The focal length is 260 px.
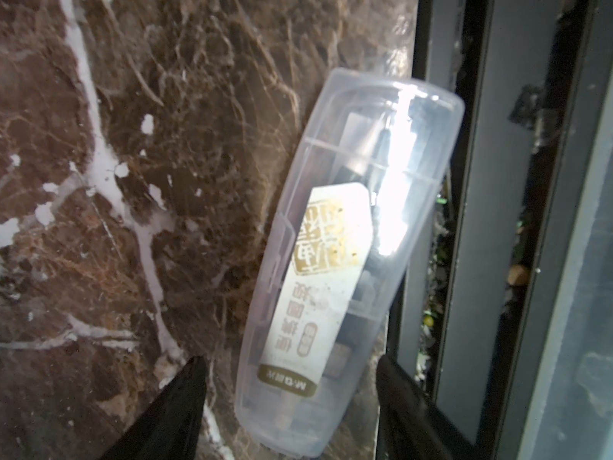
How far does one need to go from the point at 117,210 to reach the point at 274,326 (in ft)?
0.246

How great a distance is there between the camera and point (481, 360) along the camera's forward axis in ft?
0.373

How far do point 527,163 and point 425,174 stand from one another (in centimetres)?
4.4

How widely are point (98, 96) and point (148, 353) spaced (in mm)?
101

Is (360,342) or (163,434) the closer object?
(163,434)

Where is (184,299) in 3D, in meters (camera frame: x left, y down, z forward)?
(0.052, 0.027, 0.107)

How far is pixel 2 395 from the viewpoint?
0.119m

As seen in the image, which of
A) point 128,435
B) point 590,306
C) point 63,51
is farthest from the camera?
point 590,306

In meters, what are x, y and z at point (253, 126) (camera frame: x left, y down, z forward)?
(0.019, -0.035, 0.090)

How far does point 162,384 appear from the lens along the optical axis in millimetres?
118

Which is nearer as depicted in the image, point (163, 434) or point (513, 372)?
point (163, 434)

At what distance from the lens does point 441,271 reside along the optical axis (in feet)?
0.353

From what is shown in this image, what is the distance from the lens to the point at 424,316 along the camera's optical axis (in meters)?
0.114

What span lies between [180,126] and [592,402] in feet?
0.619

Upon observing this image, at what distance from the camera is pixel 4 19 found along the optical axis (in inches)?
3.16

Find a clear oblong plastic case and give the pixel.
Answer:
(386,222)

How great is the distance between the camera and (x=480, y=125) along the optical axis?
9.1cm

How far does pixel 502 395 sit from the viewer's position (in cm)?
11.7
